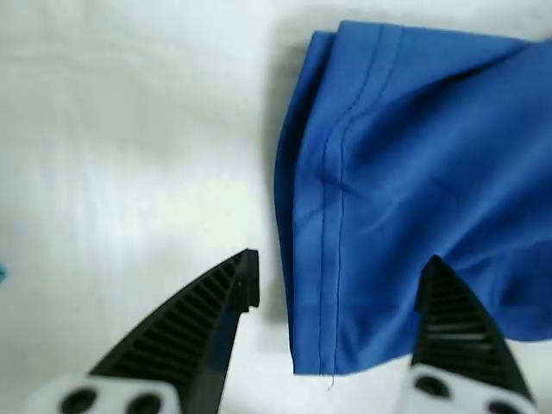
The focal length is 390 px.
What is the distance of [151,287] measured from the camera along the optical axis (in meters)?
0.180

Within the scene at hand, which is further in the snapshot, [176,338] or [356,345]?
[356,345]

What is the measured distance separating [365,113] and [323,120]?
0.051 ft

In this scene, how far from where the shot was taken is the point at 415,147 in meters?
0.143

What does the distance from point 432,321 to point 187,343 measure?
5.9 cm

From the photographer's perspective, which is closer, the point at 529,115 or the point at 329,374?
the point at 529,115

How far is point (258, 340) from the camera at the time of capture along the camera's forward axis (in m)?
0.193

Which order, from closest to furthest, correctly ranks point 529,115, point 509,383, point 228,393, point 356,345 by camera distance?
point 509,383 < point 529,115 < point 356,345 < point 228,393

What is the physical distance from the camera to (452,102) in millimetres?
139

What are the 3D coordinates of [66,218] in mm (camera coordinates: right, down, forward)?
(-89, 4, 166)

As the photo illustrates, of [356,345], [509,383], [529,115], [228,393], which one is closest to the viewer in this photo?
[509,383]

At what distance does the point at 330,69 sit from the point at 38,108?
11.1 centimetres

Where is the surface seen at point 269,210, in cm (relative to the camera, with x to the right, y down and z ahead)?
(-0.3, 0.1, 16.6)

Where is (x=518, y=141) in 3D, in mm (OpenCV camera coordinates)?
(88, -24, 141)

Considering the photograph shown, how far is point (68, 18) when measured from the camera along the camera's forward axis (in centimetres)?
13.9

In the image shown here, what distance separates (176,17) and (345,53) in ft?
0.201

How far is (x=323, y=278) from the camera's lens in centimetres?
16.3

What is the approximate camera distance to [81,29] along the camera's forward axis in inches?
5.51

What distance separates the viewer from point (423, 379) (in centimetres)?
7.7

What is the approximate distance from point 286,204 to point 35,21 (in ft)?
0.370

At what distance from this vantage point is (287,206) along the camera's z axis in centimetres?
15.7
